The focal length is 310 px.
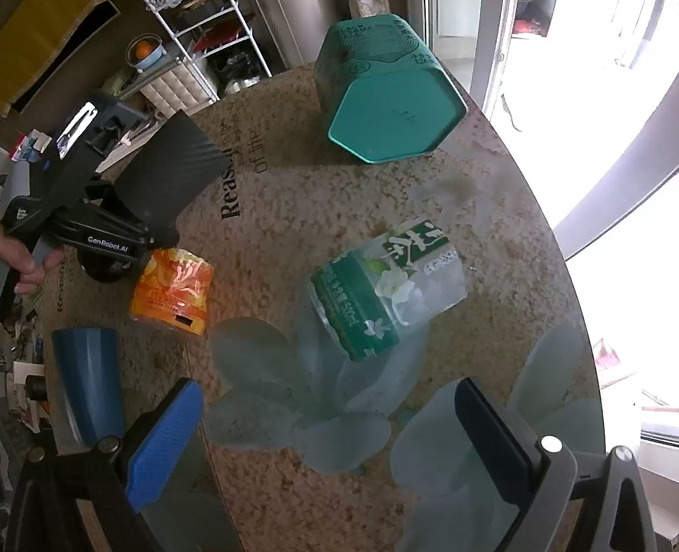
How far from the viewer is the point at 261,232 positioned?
248 mm

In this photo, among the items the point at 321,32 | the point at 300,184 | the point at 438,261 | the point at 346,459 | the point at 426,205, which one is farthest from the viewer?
the point at 321,32

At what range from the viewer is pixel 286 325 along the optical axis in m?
0.22

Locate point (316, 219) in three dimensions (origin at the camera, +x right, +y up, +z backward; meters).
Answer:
(-0.018, 0.046, -0.241)

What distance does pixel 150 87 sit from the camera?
107.1cm

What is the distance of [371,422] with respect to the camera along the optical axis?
193 mm

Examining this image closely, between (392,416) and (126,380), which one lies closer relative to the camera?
(392,416)

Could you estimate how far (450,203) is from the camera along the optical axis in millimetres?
224

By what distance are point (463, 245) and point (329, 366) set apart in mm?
132

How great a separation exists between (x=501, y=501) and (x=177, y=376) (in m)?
0.29

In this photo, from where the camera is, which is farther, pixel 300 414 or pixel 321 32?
pixel 321 32

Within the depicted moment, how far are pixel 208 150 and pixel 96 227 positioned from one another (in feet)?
0.36

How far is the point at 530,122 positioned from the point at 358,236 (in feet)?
4.40

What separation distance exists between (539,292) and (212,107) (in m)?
0.40

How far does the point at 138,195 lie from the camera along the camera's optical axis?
20.9 centimetres

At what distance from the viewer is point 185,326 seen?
0.627ft

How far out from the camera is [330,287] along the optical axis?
0.522 feet

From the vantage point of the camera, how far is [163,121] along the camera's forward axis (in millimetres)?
1324

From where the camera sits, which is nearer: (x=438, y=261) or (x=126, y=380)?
(x=438, y=261)

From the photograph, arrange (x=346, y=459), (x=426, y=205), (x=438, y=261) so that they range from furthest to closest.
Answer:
(x=426, y=205)
(x=346, y=459)
(x=438, y=261)

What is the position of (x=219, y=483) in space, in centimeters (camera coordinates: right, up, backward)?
(-10.1, -17.4, -19.7)

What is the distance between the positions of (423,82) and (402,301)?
0.460 ft

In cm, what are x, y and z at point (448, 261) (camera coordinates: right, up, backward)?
(5.8, 0.8, -15.3)
